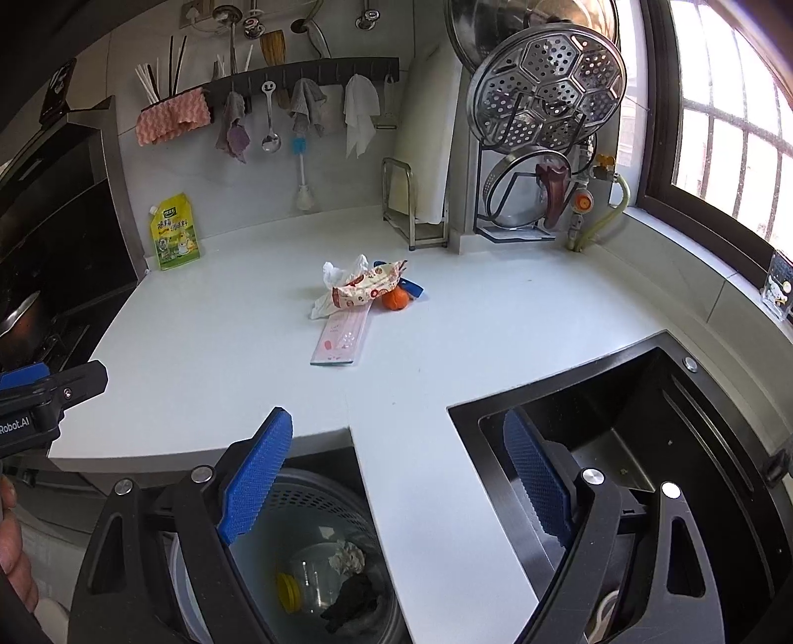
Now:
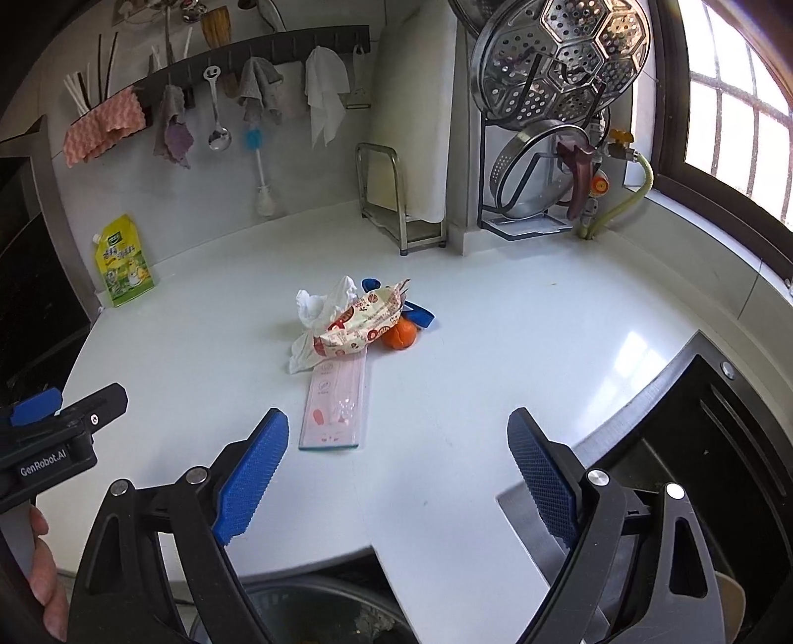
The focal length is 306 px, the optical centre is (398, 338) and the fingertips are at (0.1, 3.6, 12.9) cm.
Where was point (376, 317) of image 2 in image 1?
[379, 283]
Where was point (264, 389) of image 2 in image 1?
[290, 328]
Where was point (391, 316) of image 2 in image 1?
[389, 283]
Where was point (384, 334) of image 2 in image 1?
[383, 295]
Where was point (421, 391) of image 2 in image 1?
[405, 337]
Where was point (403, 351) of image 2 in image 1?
[397, 312]
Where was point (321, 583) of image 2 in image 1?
[307, 479]
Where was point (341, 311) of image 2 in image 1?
[354, 277]
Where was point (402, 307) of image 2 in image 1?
[399, 280]
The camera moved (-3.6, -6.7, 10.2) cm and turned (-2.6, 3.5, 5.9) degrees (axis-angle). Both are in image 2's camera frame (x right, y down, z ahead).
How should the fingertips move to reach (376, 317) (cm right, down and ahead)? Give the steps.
Same point in image 1: (379, 283)
Lens distortion: small
Without the rotation = (379, 283) rotated by (2.6, -3.5, -5.9) degrees = (354, 271)
Parallax in y = 271 − 317 = -46 px
Pixels from centre = 271 − 338 = -67 px
Depth = (focal length × move down − pixels from centre × move ahead) ÷ parallax = (306 × (-6.7) − (-67) × 10.2) ÷ (-46) = (-2050.2 − (-683.4)) ÷ (-46) = -1366.8 ÷ (-46) = 29.7 cm
Right of the camera = (x − centre x) × depth ÷ focal length = (376 − 398) × 29.7 ÷ 306 = -2.1 cm
Down from the camera = (y − centre y) × depth ÷ focal length = (317 − 338) × 29.7 ÷ 306 = -2.0 cm
Offset = (right, down, depth) − fingertips = (-2.1, -2.0, 29.7) − (0.1, 3.6, 12.9) = (-2.2, -5.6, 16.8) cm
Between the fingers? no
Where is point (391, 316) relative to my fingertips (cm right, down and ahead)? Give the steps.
Same point in image 1: (389, 283)
Lens distortion: small
Without the rotation = (389, 283) rotated by (2.6, -3.5, -5.9) degrees = (364, 270)
Parallax in y = 270 − 316 = -46 px
Pixels from centre = 270 − 338 = -68 px
Depth = (focal length × move down − pixels from centre × move ahead) ÷ parallax = (306 × (-6.7) − (-68) × 10.2) ÷ (-46) = (-2050.2 − (-693.6)) ÷ (-46) = -1356.6 ÷ (-46) = 29.5 cm
Right of the camera = (x − centre x) × depth ÷ focal length = (391 − 398) × 29.5 ÷ 306 = -0.7 cm
Down from the camera = (y − centre y) × depth ÷ focal length = (316 − 338) × 29.5 ÷ 306 = -2.1 cm
Offset = (right, down, depth) − fingertips = (-0.7, -2.1, 29.5) − (0.1, 3.6, 12.9) = (-0.8, -5.7, 16.6) cm
Between the fingers? no
